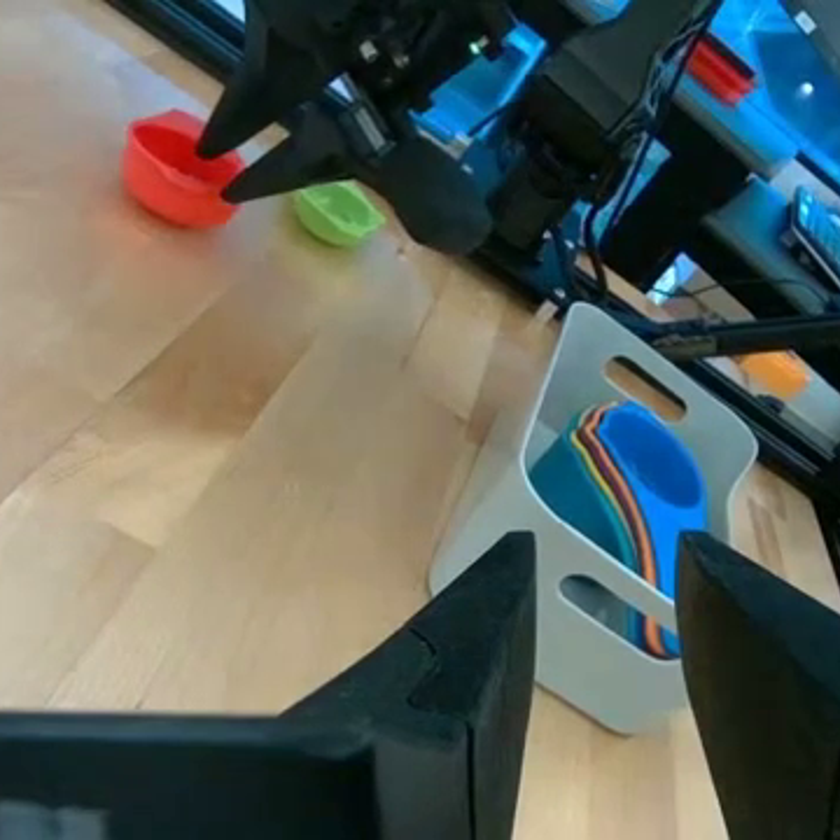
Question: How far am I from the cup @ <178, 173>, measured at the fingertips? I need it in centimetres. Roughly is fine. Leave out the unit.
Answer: 34

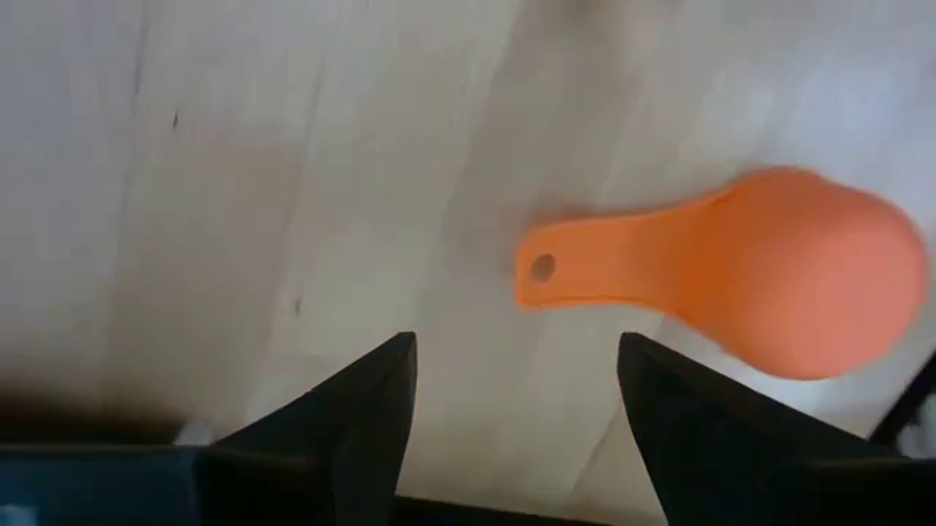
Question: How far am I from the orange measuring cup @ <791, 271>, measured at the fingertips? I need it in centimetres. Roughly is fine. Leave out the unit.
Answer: 10

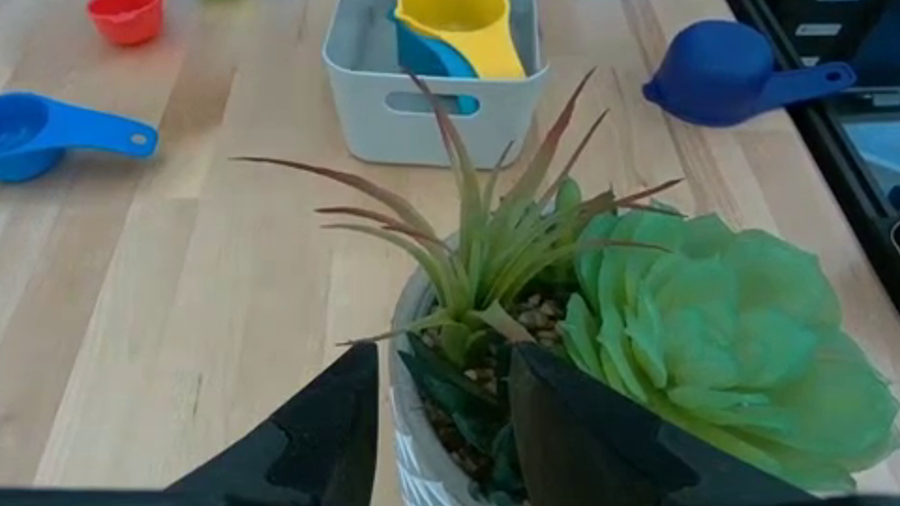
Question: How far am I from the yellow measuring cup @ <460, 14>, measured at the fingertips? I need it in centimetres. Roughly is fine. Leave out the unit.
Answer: 39

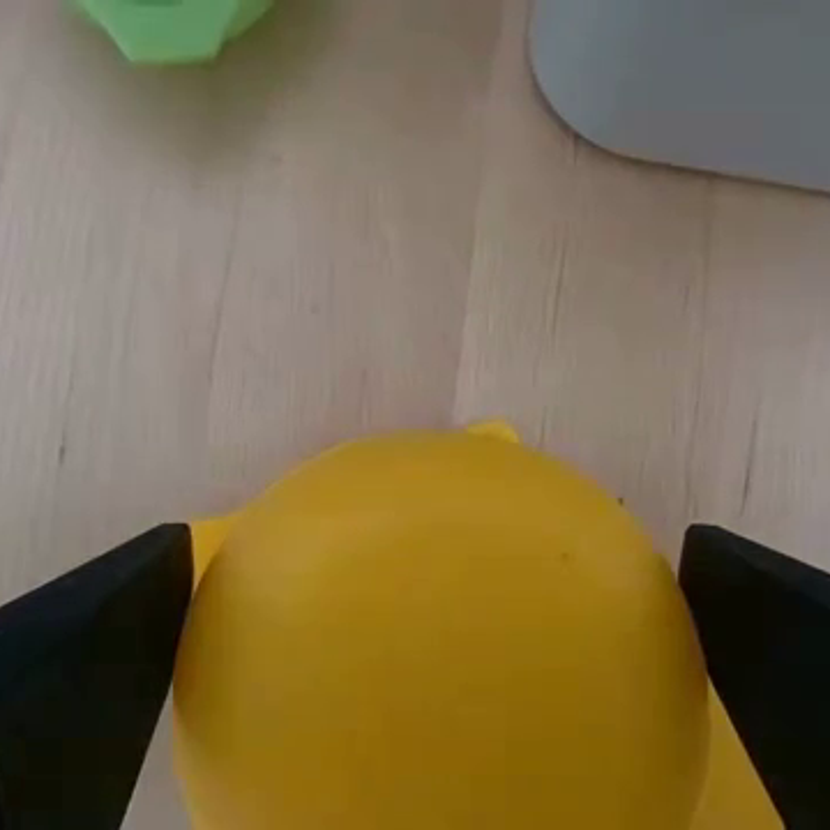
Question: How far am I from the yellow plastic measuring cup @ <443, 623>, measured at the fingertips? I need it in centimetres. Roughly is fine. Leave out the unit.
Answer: 2

